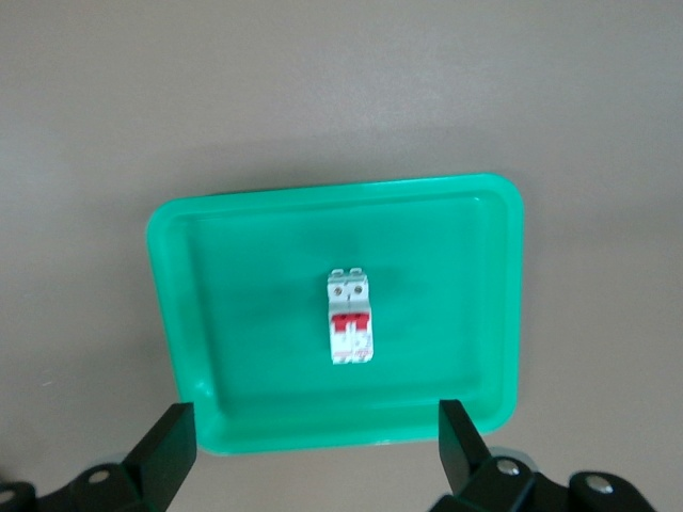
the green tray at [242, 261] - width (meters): 0.33
